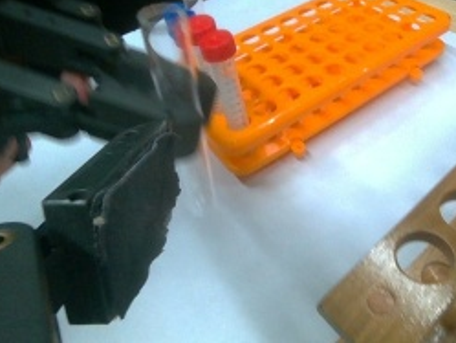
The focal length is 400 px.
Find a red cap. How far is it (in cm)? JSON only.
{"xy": [218, 44], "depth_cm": 22.8}
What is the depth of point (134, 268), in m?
0.079
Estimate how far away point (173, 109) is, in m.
0.141
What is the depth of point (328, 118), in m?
0.320
